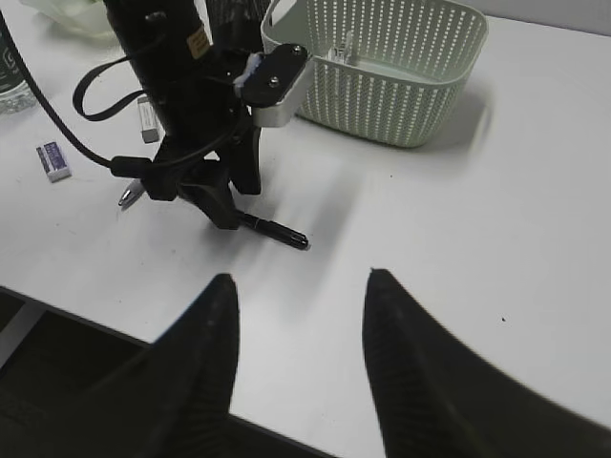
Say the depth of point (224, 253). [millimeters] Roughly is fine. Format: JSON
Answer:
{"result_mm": 395}
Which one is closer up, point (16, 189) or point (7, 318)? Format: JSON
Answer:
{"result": "point (16, 189)"}
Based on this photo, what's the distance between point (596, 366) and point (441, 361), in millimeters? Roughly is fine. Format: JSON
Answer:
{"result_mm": 318}
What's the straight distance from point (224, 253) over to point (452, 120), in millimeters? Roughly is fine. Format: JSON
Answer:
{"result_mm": 275}
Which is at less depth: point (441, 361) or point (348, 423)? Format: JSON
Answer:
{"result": "point (441, 361)"}
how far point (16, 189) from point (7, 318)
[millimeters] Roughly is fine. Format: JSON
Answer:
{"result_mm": 854}
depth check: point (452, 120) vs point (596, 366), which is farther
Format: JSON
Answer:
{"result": "point (452, 120)"}
